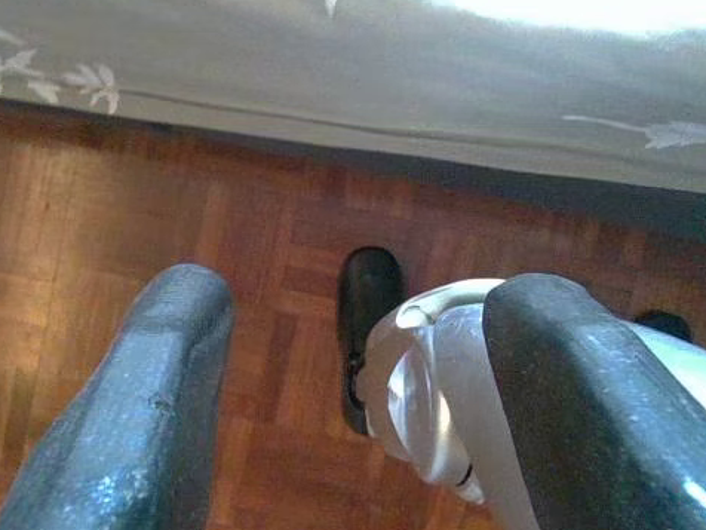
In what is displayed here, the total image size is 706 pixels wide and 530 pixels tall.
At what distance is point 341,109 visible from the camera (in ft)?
1.17

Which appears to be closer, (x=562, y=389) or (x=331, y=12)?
(x=562, y=389)

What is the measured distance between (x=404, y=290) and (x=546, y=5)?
449 millimetres

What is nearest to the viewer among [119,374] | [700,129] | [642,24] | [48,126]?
[119,374]

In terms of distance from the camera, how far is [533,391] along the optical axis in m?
0.09

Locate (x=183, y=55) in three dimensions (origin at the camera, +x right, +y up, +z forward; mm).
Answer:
(-95, 118, 329)

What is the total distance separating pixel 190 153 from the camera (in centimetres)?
65.5

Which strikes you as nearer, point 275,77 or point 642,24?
point 642,24

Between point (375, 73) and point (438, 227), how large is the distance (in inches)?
14.95

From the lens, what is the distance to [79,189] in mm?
653

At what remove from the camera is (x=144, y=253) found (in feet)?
2.18

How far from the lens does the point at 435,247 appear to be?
2.217 ft

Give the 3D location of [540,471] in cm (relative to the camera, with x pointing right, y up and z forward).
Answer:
(2.7, -3.0, 8.6)

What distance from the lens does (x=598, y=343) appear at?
0.07 metres

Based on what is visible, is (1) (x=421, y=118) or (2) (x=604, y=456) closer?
(2) (x=604, y=456)

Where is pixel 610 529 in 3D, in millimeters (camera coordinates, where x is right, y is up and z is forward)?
(28, -29, 66)

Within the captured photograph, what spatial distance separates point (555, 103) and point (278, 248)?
0.41 meters

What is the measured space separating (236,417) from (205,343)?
639mm

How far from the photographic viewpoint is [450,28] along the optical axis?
25.9 cm

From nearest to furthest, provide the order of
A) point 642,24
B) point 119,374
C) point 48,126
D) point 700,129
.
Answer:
point 119,374, point 642,24, point 700,129, point 48,126

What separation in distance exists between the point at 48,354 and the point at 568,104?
622 mm

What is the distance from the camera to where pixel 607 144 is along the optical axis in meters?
0.34

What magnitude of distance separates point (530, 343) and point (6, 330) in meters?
0.72
